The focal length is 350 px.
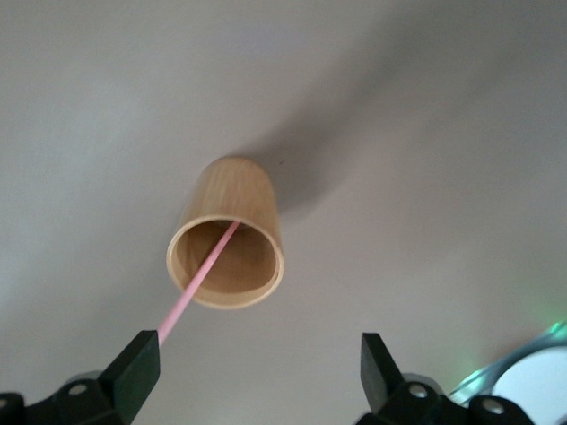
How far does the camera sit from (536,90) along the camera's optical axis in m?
0.335

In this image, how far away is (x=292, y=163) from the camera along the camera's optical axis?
350 mm

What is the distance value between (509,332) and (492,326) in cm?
3.1

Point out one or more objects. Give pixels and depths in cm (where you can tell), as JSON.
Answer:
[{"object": "tan wooden cup", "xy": [230, 254]}, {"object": "pink chopstick", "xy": [196, 285], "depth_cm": 25.6}]

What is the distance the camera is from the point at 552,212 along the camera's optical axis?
40.1cm

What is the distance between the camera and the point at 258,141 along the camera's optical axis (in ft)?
1.108

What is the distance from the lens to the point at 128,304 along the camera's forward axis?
413 mm

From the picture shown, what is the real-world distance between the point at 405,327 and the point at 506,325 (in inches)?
5.89

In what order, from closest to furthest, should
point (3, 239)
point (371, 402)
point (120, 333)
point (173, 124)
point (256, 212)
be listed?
point (371, 402) < point (256, 212) < point (173, 124) < point (3, 239) < point (120, 333)

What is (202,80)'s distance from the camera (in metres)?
0.309

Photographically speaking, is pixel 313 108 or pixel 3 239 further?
pixel 3 239

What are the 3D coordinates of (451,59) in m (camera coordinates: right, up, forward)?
(0.155, 0.141, 0.317)

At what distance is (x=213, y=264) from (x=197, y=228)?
0.127 feet

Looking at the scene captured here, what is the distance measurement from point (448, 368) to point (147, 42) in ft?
1.861

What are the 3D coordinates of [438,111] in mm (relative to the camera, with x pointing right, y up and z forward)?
(152, 99, 338)

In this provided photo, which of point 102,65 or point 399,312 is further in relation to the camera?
point 399,312

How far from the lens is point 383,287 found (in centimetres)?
43.1

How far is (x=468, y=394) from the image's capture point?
540 millimetres
